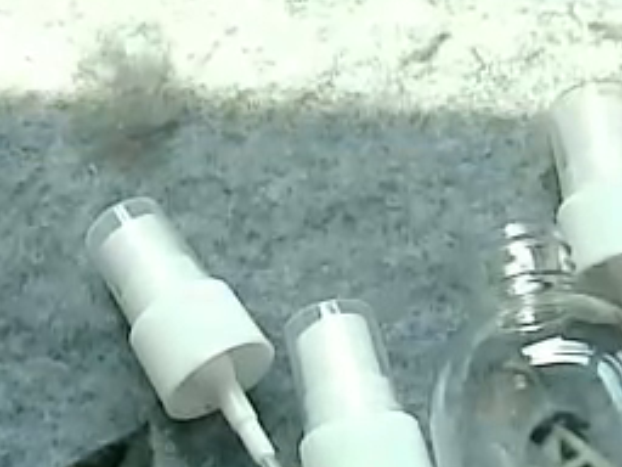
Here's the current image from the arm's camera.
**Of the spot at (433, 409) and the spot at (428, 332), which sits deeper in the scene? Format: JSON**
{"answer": "spot at (428, 332)"}

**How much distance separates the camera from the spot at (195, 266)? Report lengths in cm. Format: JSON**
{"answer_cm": 20.8}

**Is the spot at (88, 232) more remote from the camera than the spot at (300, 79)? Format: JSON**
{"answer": false}

